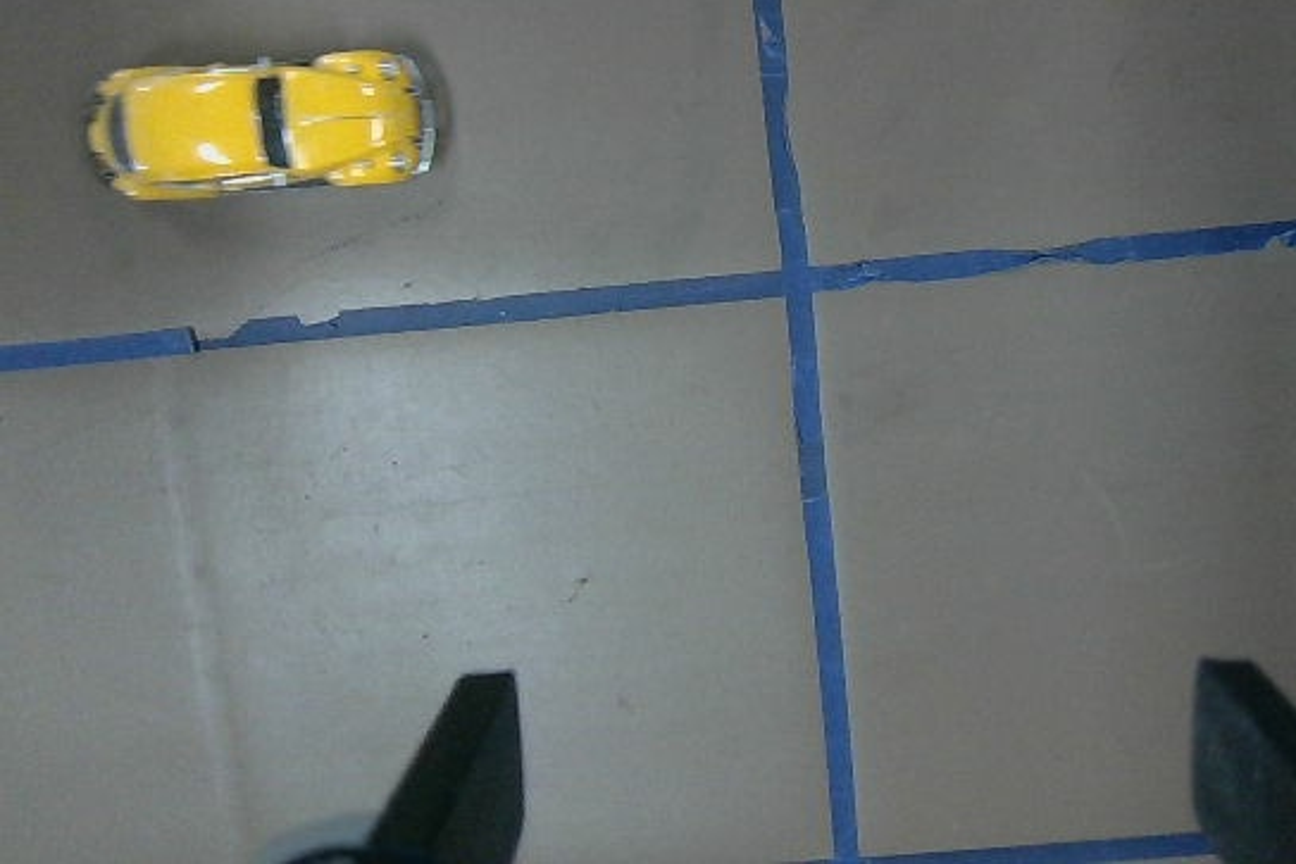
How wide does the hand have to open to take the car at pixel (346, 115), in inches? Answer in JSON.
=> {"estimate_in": 1.7}
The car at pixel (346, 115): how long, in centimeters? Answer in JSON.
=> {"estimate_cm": 12.2}
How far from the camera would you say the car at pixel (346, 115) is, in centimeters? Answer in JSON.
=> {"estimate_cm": 38.6}
